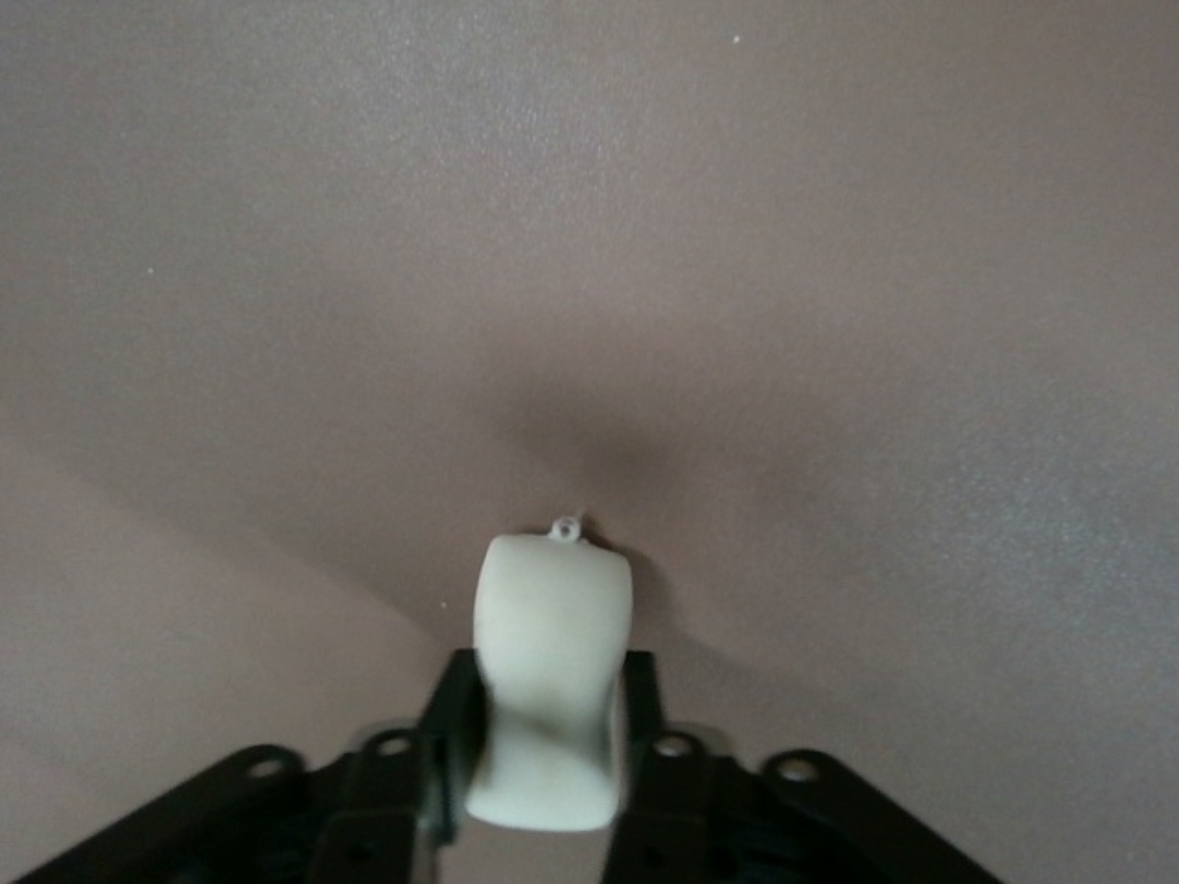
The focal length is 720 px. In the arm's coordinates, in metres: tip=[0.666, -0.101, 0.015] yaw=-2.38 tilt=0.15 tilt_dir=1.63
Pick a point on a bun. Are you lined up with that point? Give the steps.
Bun: at (551, 678)
Going straight down, the gripper lands at: (550, 719)
Error right in the picture: about 0.003 m
Error up in the picture: about 0.018 m
Picture right, in the arm's axes = (cos(yaw), sin(yaw)) = (cos(-2.38), sin(-2.38)) = (-0.724, -0.690)
Picture up, in the arm's axes = (-sin(yaw), cos(yaw)) = (0.690, -0.724)
Move = error right * picture right + error up * picture up = 0.003 * (-0.724, -0.690) + 0.018 * (0.690, -0.724) = (0.010, -0.015) m
Target = tip + move = (0.666, -0.101) + (0.010, -0.015) = (0.676, -0.116) m
Length of the move = sqrt(0.010^2 + (-0.015)^2) = 0.018 m
Lined up (within 0.02 m)? 0.018 < 0.02, so yes
